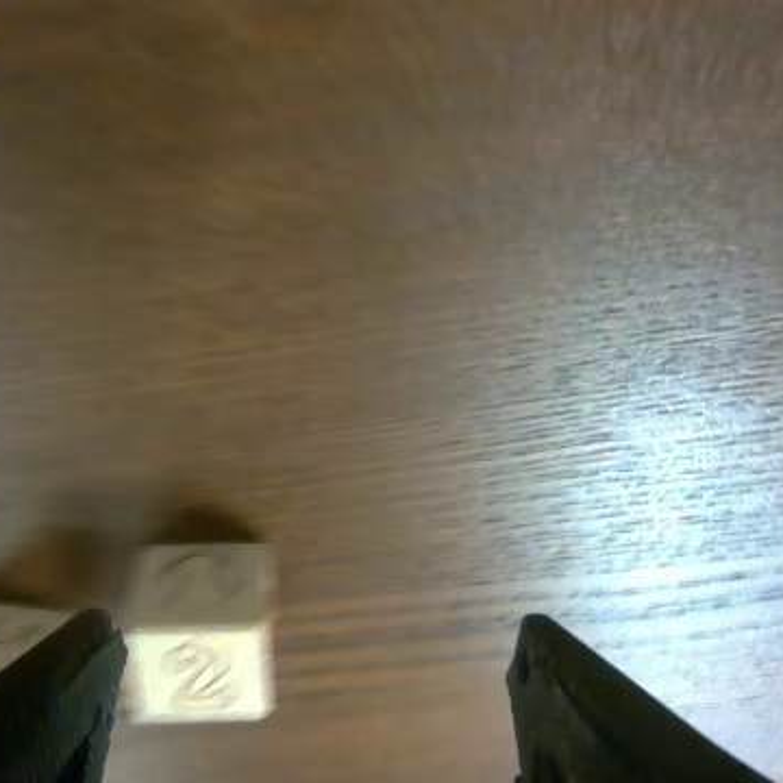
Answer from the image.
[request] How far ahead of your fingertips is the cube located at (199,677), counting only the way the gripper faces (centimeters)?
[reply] 5.2 centimeters
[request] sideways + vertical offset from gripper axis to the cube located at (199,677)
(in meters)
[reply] 0.027 meters left, 0.061 meters down
